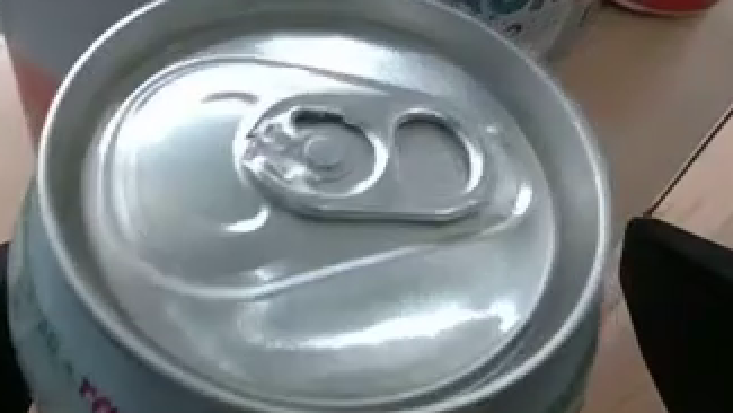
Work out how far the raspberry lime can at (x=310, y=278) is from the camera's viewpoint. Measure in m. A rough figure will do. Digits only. 0.07
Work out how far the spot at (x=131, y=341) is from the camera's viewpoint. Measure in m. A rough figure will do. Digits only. 0.06
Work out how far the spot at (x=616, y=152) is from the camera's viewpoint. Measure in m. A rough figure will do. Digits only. 0.25
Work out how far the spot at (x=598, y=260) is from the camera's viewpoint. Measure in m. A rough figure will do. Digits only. 0.08
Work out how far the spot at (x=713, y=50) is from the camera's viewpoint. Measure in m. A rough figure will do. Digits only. 0.29
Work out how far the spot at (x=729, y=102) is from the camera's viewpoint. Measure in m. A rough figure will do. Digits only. 0.28
